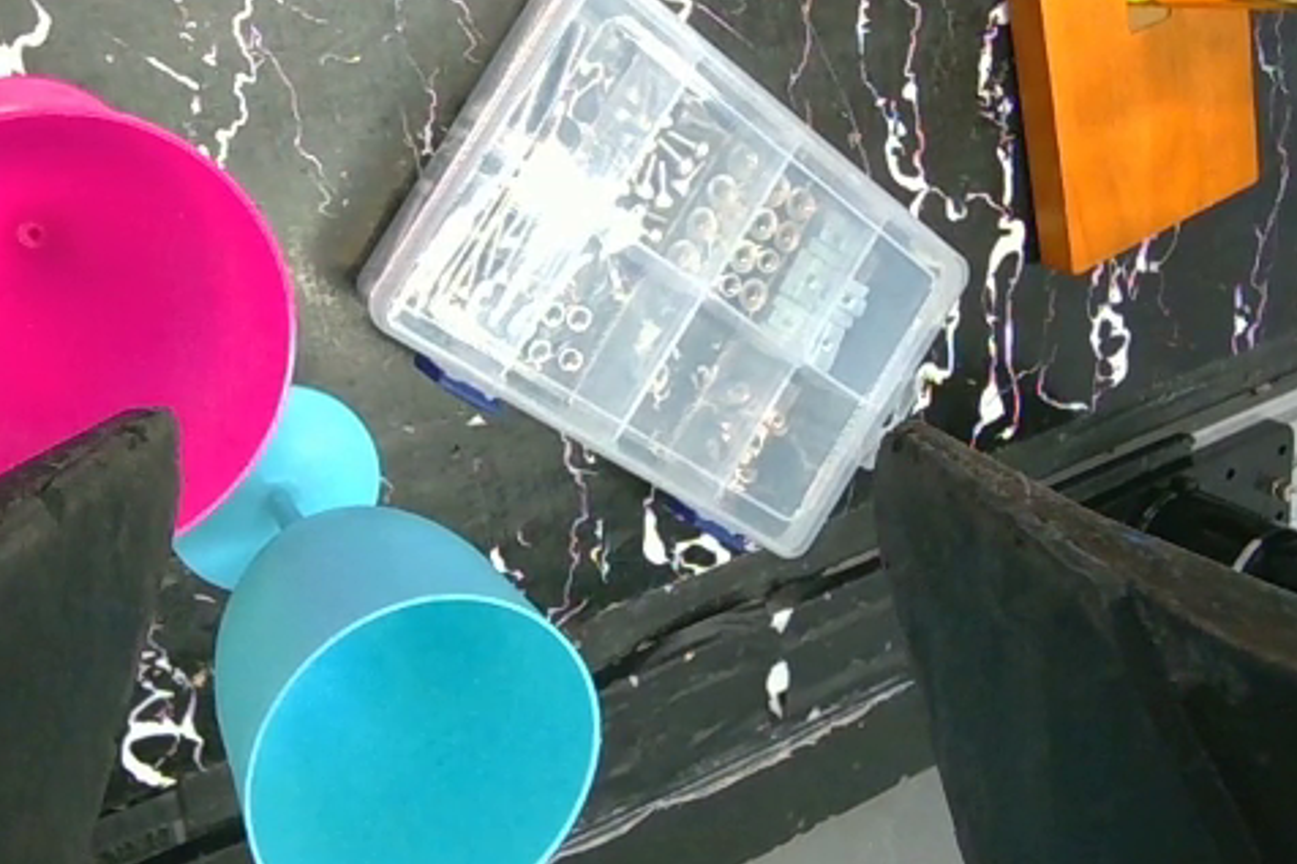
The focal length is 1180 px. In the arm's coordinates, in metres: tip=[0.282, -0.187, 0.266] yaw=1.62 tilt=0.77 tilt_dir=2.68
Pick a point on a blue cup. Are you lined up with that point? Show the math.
Blue cup: at (404, 688)
Going straight down, the gripper lands at: (189, 195)
Gap right in the image ≈ 0.032 m
Gap up in the image ≈ -0.121 m
Image right, in the arm's axes = (cos(yaw), sin(yaw)) = (cos(1.62), sin(1.62)) = (-0.049, 0.999)
Image up, in the arm's axes = (-sin(yaw), cos(yaw)) = (-0.999, -0.049)
Move = gap right × image right + gap up × image up = 0.032 × (-0.049, 0.999) + (-0.121) × (-0.999, -0.049) = (0.119, 0.038) m
Target = tip + move = (0.282, -0.187) + (0.119, 0.038) = (0.401, -0.149) m
Distance to move = √(0.119² + 0.038²) = 0.125 m
Lined up (within 0.02 m)? 0.125 ≥ 0.02, so no
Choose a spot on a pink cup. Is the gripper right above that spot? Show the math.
Pink cup: at (44, 287)
Going straight down, the gripper lands at: (189, 195)
Gap right in the image ≈ -0.047 m
Gap up in the image ≈ -0.012 m
Image right, in the arm's axes = (cos(yaw), sin(yaw)) = (cos(1.62), sin(1.62)) = (-0.049, 0.999)
Image up, in the arm's axes = (-sin(yaw), cos(yaw)) = (-0.999, -0.049)
Move = gap right × image right + gap up × image up = -0.047 × (-0.049, 0.999) + (-0.012) × (-0.999, -0.049) = (0.014, -0.046) m
Target = tip + move = (0.282, -0.187) + (0.014, -0.046) = (0.296, -0.233) m
Distance to move = √(0.014² + (-0.046)²) = 0.048 m
Lined up (within 0.02 m)? 0.048 ≥ 0.02, so no
